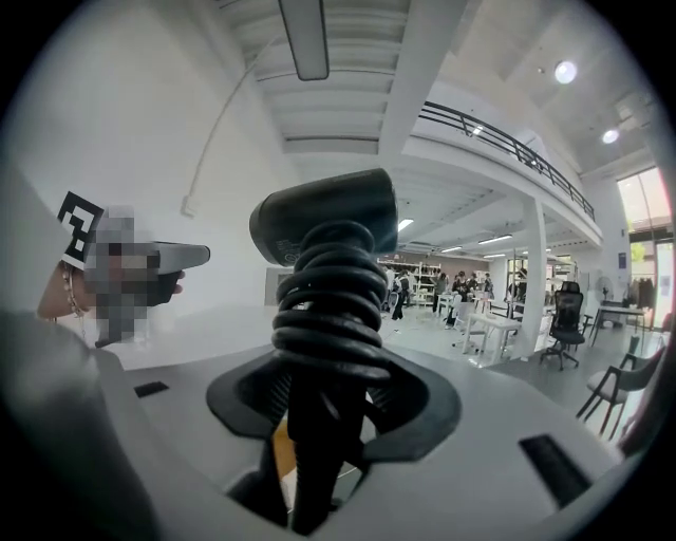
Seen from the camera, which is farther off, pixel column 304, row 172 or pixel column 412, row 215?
I think pixel column 412, row 215.
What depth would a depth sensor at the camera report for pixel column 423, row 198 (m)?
2.70 metres, roughly.
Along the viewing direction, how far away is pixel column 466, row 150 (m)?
About 1.35 metres from the camera.
